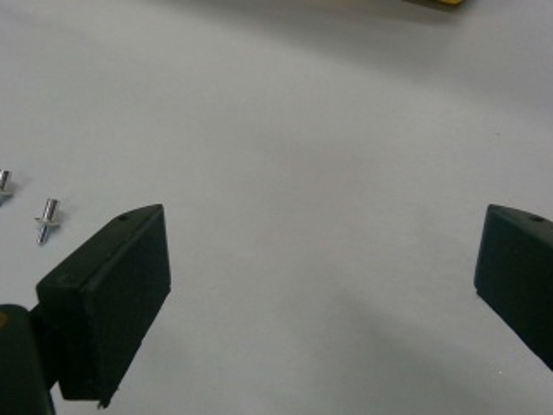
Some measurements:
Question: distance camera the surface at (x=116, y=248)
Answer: Approximately 7.6 centimetres

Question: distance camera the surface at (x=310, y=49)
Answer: Approximately 22.0 centimetres

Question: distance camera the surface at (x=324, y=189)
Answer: Approximately 16.5 centimetres

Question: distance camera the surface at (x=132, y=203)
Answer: Approximately 16.7 centimetres

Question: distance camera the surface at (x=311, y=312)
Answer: Approximately 13.7 centimetres

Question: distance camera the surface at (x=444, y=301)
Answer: Approximately 13.6 centimetres

